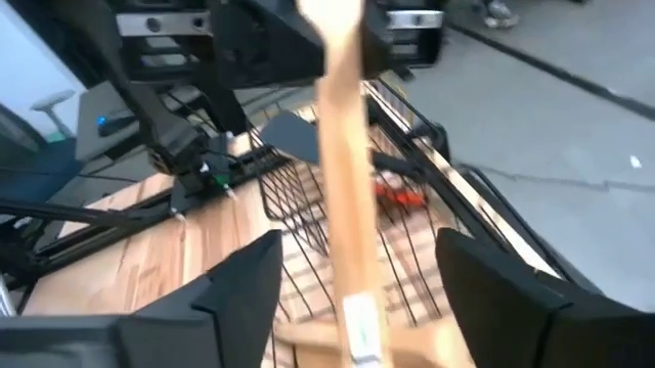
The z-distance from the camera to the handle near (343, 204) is 5.2 inches.
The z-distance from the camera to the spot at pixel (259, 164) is 25.6 inches.
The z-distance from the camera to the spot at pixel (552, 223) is 51.2 inches.
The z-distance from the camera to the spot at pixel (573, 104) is 68.7 inches.
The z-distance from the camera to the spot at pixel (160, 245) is 23.3 inches.
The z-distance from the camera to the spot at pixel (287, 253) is 19.2 inches.
